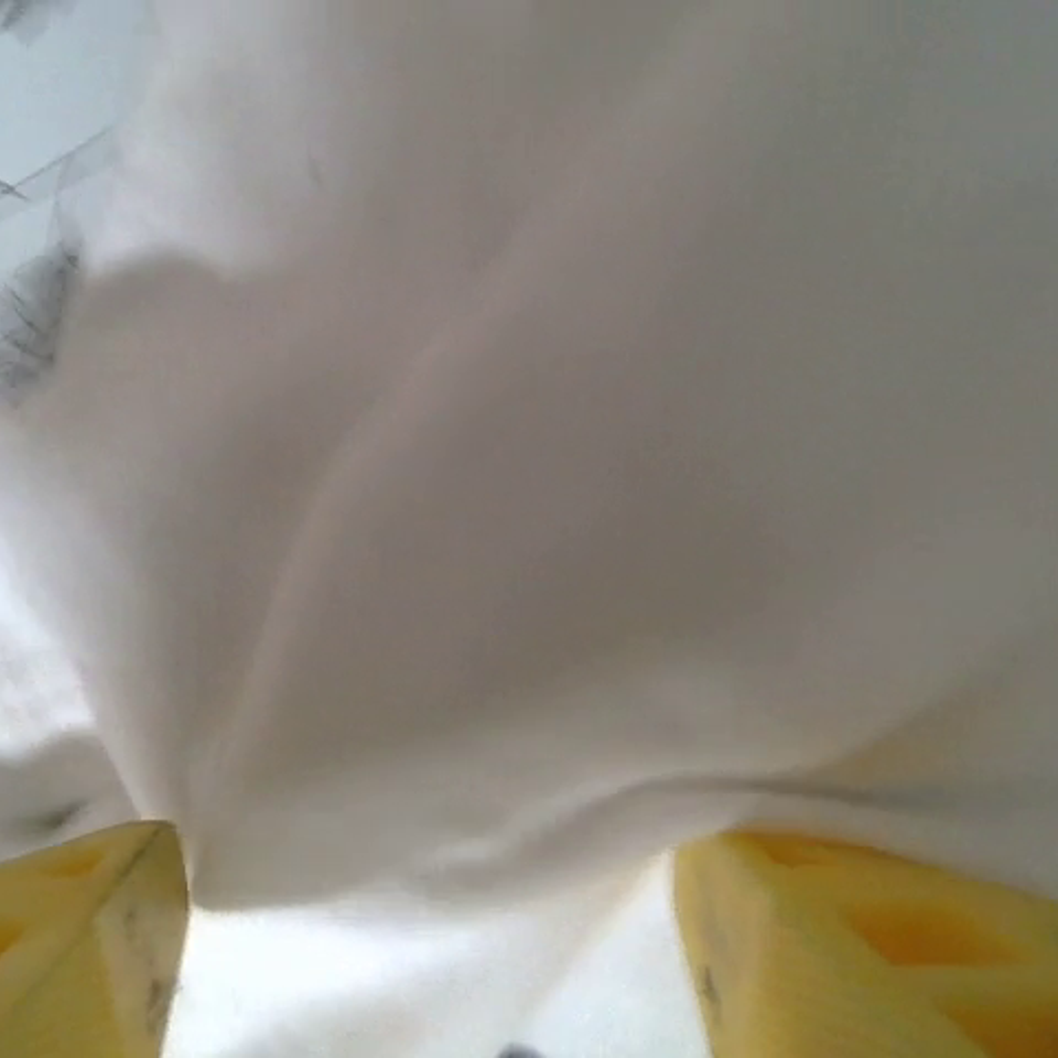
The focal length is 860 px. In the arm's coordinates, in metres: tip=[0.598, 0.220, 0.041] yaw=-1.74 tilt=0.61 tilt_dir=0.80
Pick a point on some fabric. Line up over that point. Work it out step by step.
Fabric: pixel (558, 461)
Where the gripper would land: (465, 827)
Offset right in the image ≈ 0.010 m
Offset up in the image ≈ 0.042 m
Image right, in the arm's axes = (cos(yaw), sin(yaw)) = (cos(-1.74), sin(-1.74)) = (-0.168, -0.986)
Image up, in the arm's axes = (-sin(yaw), cos(yaw)) = (0.986, -0.168)
Move = offset right · image right + offset up · image up = 0.010 · (-0.168, -0.986) + 0.042 · (0.986, -0.168) = (0.040, -0.017) m
New position = tip + move = (0.598, 0.220) + (0.040, -0.017) = (0.638, 0.203) m
Distance to move = √(0.040² + (-0.017)²) = 0.043 m
Lined up before the move (within 0.02 m)? 0.043 ≥ 0.02, so no
